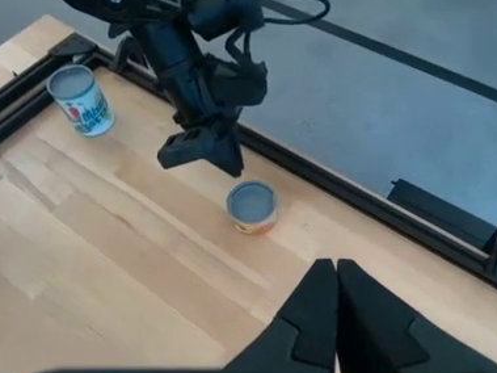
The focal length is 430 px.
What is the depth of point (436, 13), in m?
2.07
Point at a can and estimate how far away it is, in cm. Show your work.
Position in the image: (74, 88)
Opposite edges: (65, 113), (100, 88)
Apparent size = √((100 - 65)² + (113 - 88)²) = 43 px
True size ≈ 6.1 cm
Distance = focal length · true size / apparent size = 430 · 6.1 / 43 = 61.0 cm
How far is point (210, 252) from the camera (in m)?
0.55
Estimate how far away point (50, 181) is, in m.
0.61
